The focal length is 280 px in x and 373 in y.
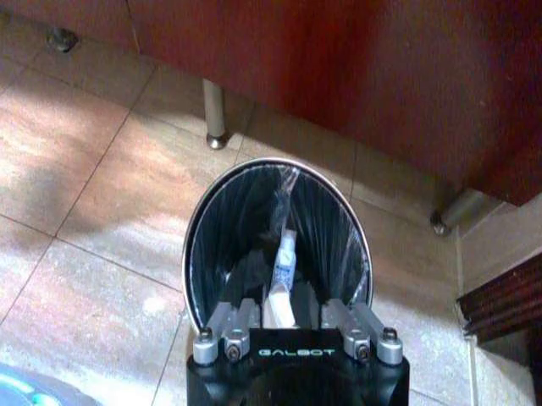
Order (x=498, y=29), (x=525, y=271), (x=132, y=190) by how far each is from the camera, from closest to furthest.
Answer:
(x=498, y=29) → (x=525, y=271) → (x=132, y=190)

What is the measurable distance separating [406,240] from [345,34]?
17.48 inches

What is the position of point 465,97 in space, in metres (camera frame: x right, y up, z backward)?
(0.294, 0.127, -0.416)

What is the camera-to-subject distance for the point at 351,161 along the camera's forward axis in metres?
0.762

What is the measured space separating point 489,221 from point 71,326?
89.8 cm

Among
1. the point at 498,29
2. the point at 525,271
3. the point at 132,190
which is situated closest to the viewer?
the point at 498,29

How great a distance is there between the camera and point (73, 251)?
0.600m

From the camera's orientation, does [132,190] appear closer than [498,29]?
No

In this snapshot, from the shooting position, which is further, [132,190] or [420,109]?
[132,190]

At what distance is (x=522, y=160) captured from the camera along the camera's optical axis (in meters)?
0.456

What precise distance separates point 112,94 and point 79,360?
51.8 centimetres

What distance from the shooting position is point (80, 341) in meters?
0.543

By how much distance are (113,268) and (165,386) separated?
22.2 cm

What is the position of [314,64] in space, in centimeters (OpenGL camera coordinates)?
(7.0, 18.0, -45.8)

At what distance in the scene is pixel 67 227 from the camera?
0.617 m

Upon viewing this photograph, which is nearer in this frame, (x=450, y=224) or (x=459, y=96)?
(x=459, y=96)

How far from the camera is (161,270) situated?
605mm

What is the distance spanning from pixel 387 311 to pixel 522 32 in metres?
0.442

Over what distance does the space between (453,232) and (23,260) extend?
3.296 feet

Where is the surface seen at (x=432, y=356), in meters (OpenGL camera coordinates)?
(0.346, -0.240, -0.592)

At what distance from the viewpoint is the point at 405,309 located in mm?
626

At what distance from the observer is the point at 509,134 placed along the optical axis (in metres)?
0.434

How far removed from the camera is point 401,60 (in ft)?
1.339
